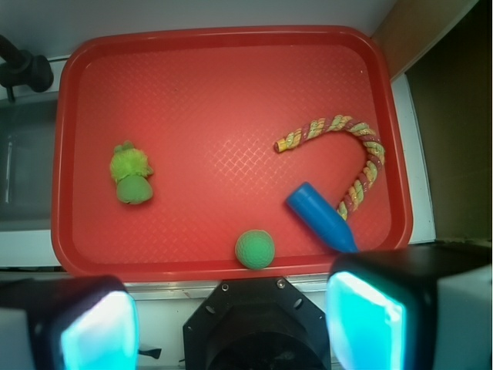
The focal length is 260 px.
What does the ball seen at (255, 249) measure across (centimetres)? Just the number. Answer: 4.0
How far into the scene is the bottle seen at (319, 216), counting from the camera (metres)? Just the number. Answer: 0.261
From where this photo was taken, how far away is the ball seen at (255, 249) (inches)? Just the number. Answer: 9.9
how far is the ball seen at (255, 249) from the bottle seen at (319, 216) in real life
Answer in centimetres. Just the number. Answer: 7.4
